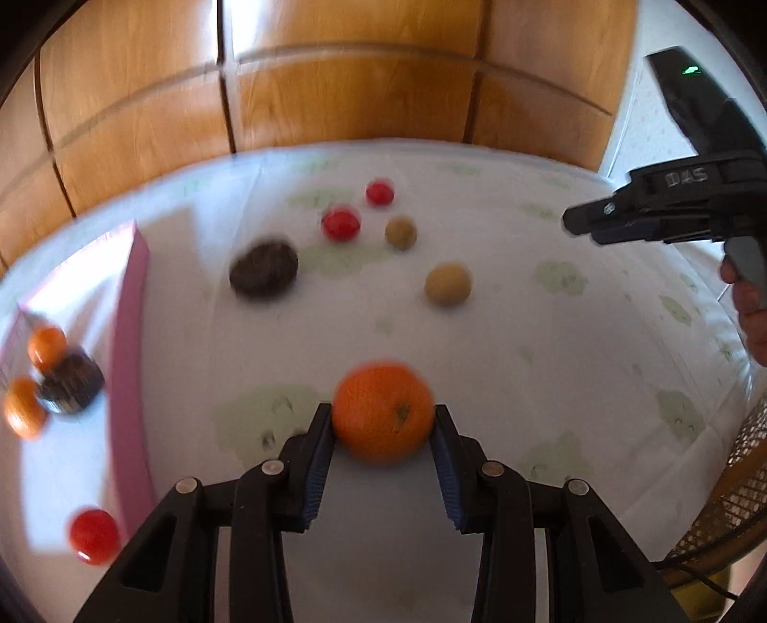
(1) If we cropped this photo down to only its right half, would the dark fruit seen at (267, 269) still be in it?
Solution: no
(2) Would the lens need a shorter focus distance for the dark fruit seen at (267, 269) than for the red tomato seen at (379, 193)?
Solution: yes
(3) If the robot grabbed at the view's centre and missed the dark fruit seen at (267, 269), which way should the next attempt move, right or left?
Solution: left
(4) If the photo were flipped upside down, which of the orange seen at (382, 405) or the red fruit seen at (339, 221) would end up nearer the top edge?
Solution: the orange
